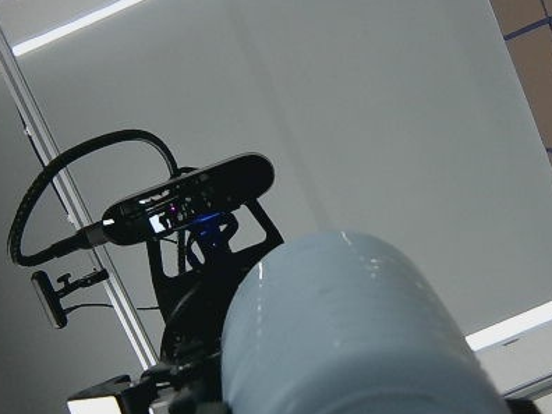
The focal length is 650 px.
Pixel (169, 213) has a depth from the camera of 31.6cm.
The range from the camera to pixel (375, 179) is 260.9cm.
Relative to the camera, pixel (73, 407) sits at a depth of 25.5cm.
